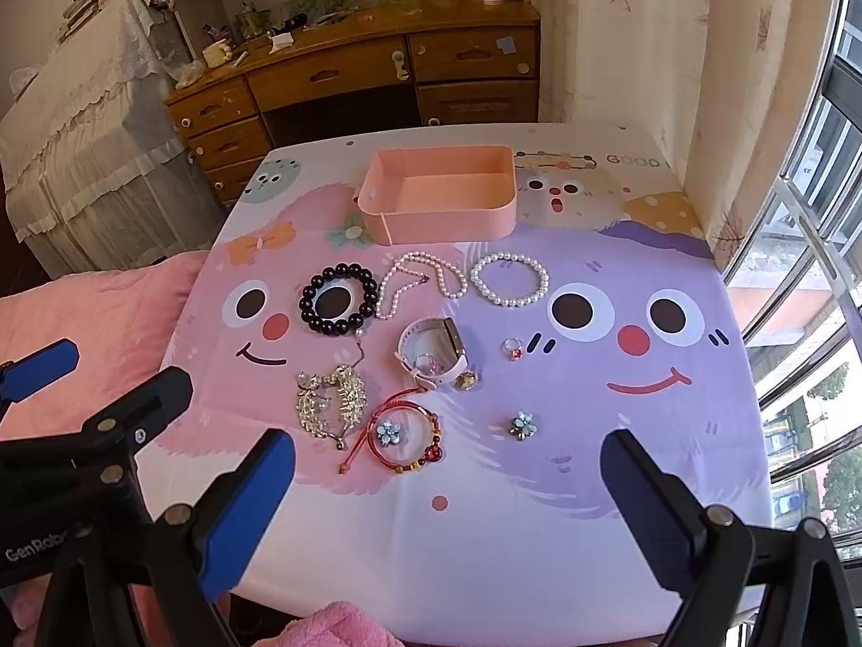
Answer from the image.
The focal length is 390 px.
Estimate the offset from the camera to the jewelry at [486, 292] in mm, expressed along x right, y down, z forward.
(37, -28, 375)
